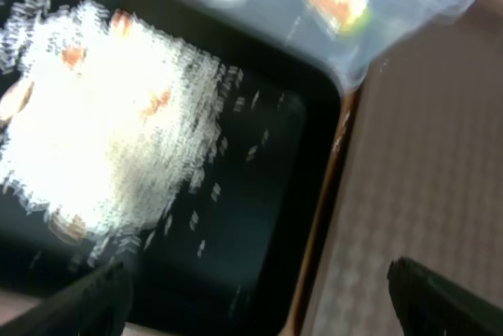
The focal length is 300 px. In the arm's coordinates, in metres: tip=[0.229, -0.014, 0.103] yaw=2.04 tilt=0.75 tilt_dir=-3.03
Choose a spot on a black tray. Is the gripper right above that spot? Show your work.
Black tray: at (222, 293)
Going straight down, the gripper lands at: (203, 258)
Gap right in the picture ≈ 0.012 m
Gap up in the picture ≈ -0.022 m
Picture right, in the arm's axes = (cos(yaw), sin(yaw)) = (cos(2.04), sin(2.04)) = (-0.452, 0.892)
Picture up, in the arm's axes = (-sin(yaw), cos(yaw)) = (-0.892, -0.452)
Move = gap right * picture right + gap up * picture up = 0.012 * (-0.452, 0.892) + (-0.022) * (-0.892, -0.452) = (0.014, 0.021) m
Target = tip + move = (0.229, -0.014) + (0.014, 0.021) = (0.243, 0.007) m
Distance to move = sqrt(0.014^2 + 0.021^2) = 0.025 m
Lined up (within 0.02 m)? 0.025 >= 0.02, so no
